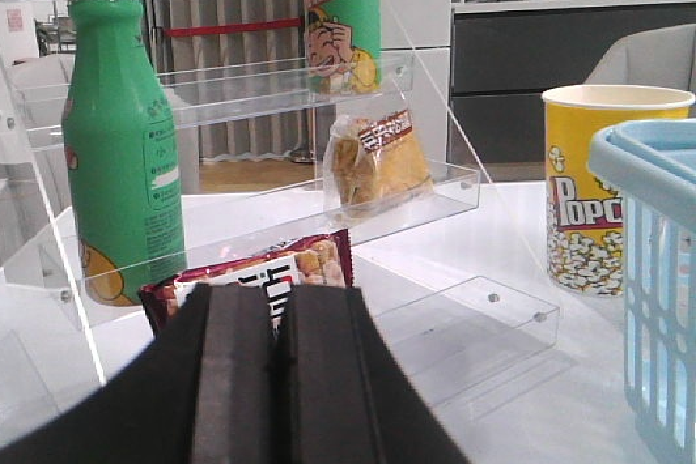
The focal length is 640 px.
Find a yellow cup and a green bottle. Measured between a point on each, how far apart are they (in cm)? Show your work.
Yellow cup: at (584, 207), depth ≈ 56.6 cm
Green bottle: at (118, 128), depth ≈ 36.0 cm
Difference across the image ≈ 36.1 cm
Depth difference = 56.6 − 36.0 = 20.6 cm
Straight-line distance = √(difference across the image² + depth difference²) = √(36.1² + 20.6²) = 41.6 cm
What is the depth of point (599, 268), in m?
0.576
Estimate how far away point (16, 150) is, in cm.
43.1
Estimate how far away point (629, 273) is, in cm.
39.3
